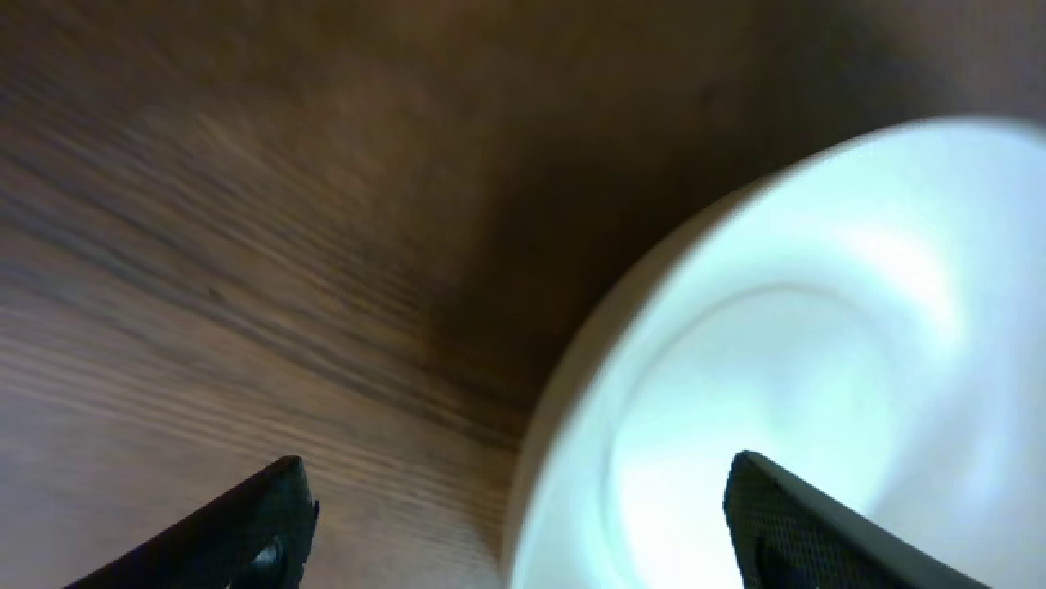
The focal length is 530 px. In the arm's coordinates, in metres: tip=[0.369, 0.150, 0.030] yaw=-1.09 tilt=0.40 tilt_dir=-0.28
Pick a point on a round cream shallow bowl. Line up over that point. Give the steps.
Round cream shallow bowl: at (814, 336)
Where the gripper would land: (470, 393)
Error right in the image ≈ 0.109 m
Error up in the image ≈ 0.008 m
Image right, in the arm's axes = (cos(yaw), sin(yaw)) = (cos(-1.09), sin(-1.09)) = (0.462, -0.887)
Image up, in the arm's axes = (-sin(yaw), cos(yaw)) = (0.887, 0.462)
Move = error right × image right + error up × image up = 0.109 × (0.462, -0.887) + 0.008 × (0.887, 0.462) = (0.057, -0.093) m
Goal = tip + move = (0.369, 0.150) + (0.057, -0.093) = (0.426, 0.057) m
Distance to move = √(0.057² + (-0.093)²) = 0.109 m
Lined up already (within 0.02 m)? 0.109 ≥ 0.02, so no
